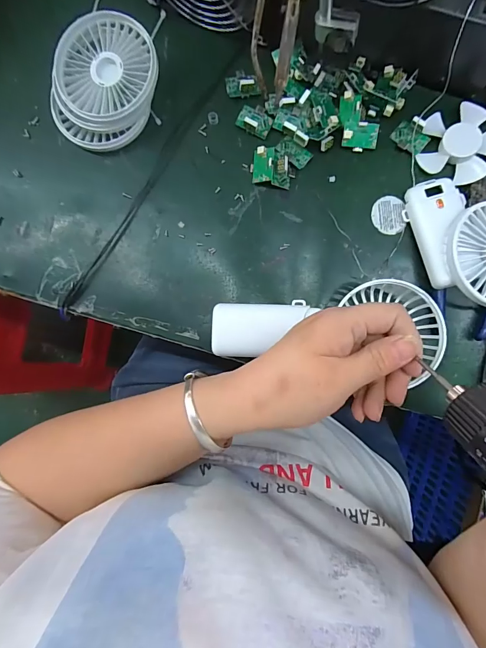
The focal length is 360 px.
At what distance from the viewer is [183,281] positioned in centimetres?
33.6

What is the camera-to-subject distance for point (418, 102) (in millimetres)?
319

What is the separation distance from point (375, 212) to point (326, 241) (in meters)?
0.05

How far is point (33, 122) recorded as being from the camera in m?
0.34

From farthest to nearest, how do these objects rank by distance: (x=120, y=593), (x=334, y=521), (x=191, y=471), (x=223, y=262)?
(x=223, y=262) → (x=191, y=471) → (x=334, y=521) → (x=120, y=593)

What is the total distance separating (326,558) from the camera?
0.739ft

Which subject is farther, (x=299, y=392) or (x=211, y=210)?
(x=211, y=210)

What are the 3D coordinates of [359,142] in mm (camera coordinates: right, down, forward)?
(105, -164, 322)

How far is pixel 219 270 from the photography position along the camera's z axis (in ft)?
1.09

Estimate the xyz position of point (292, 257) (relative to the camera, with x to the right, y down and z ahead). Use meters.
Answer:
(0.046, -0.061, 0.329)

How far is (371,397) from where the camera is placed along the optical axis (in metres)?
0.24

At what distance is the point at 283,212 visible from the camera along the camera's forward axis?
33.2 cm

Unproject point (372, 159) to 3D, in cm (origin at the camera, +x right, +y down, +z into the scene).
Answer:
(11.8, -15.0, 32.6)

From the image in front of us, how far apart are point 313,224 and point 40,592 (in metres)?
0.32

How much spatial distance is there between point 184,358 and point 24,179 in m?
0.24

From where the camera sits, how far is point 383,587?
213mm

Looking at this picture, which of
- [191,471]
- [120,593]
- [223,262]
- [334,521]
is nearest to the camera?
[120,593]

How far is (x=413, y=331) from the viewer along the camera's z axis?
0.756ft

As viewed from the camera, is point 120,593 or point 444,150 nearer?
point 120,593

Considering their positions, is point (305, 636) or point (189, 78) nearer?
point (305, 636)

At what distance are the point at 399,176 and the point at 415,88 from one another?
0.251 feet

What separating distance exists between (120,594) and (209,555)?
0.158 feet

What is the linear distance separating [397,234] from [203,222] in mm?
178
